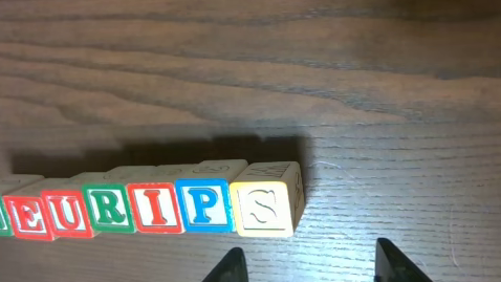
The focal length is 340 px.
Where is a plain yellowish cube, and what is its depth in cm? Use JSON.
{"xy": [267, 187], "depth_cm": 16.4}
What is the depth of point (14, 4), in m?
0.20
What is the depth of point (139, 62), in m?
0.19
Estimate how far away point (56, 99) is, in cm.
21.3
